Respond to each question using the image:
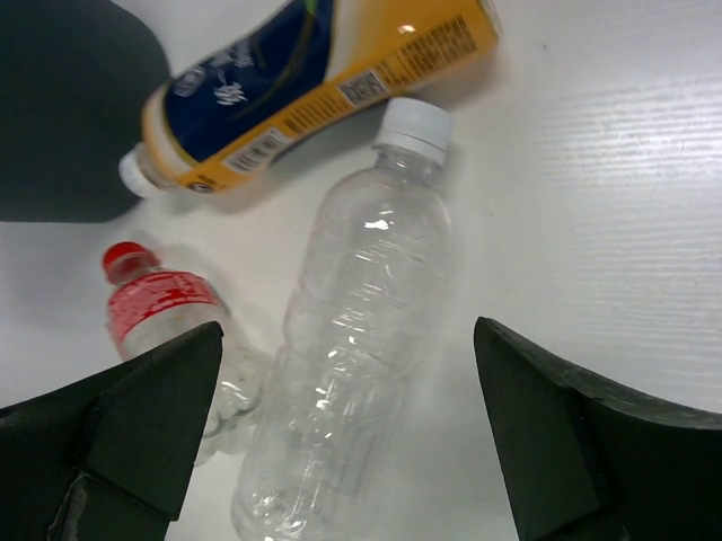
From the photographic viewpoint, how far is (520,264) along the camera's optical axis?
201 millimetres

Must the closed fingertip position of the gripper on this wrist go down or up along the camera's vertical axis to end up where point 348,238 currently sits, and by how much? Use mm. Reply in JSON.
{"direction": "up", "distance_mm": 34}

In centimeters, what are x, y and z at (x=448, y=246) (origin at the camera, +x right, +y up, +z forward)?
(3.8, 1.2, 19.7)

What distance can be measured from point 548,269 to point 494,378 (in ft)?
0.282

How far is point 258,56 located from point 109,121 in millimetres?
125

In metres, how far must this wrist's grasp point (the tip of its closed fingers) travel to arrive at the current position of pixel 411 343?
0.062

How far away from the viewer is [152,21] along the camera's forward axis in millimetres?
310

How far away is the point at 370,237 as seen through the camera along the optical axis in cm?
17.7

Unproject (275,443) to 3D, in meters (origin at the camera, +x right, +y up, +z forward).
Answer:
(-0.039, -0.077, 0.200)

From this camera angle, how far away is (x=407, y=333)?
19.6cm

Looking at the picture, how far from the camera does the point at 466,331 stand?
8.38 inches

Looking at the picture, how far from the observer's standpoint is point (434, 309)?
220mm

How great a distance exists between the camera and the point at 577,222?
0.625 feet

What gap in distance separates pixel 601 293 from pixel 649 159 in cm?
5.7

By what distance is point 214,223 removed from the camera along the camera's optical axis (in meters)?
0.286

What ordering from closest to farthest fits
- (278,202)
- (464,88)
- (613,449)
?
(613,449)
(464,88)
(278,202)

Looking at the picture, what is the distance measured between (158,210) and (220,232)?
0.200 ft

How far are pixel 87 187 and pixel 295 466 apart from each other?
8.42 inches

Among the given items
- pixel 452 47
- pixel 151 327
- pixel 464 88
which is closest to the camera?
pixel 452 47

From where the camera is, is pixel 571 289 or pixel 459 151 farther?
pixel 459 151

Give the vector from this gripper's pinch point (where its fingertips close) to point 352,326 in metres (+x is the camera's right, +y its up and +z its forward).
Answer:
(0.001, -0.002, 0.029)

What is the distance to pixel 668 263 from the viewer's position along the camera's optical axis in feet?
0.576

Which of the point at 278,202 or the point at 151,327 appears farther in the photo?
the point at 278,202

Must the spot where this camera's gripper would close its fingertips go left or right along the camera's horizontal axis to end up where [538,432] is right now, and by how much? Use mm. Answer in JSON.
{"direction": "right", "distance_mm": 44}

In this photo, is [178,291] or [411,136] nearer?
[411,136]

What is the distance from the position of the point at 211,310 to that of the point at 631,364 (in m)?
0.212

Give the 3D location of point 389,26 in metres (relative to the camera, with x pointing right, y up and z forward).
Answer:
(0.010, 0.093, 0.167)
